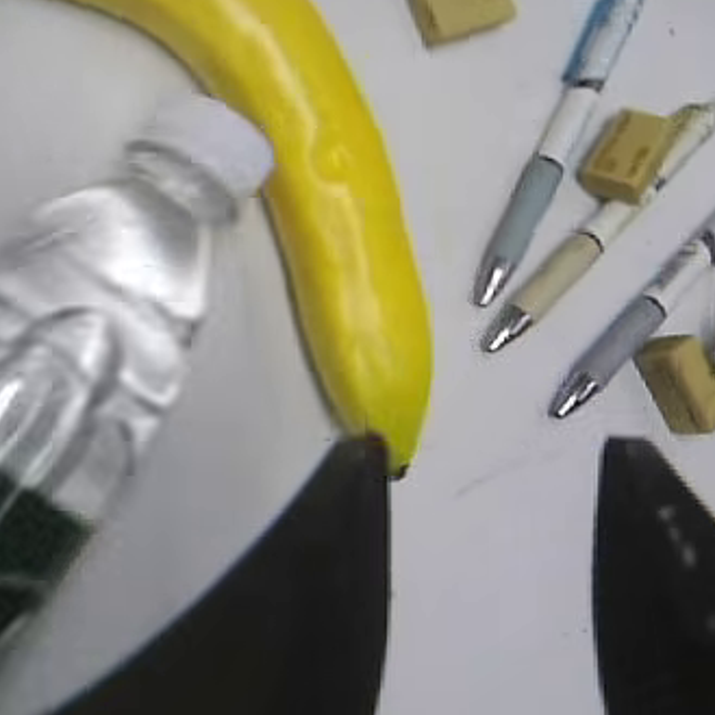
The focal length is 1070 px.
Input: quick check: the bottle cap seen at [196, 127] left or right of the tool tip
(a) left
(b) right
Output: a
Input: How far forward until the jaws are level with the blue-grey pen seen at [616, 11]?
(a) 47.7 cm
(b) 19.5 cm
(c) 30.5 cm
(d) 74.7 cm
Output: c
Input: How far do I need to slide sideways to line up with the blue-grey pen seen at [616, 11]?
(a) 5.0 cm right
(b) 5.0 cm left
Output: a
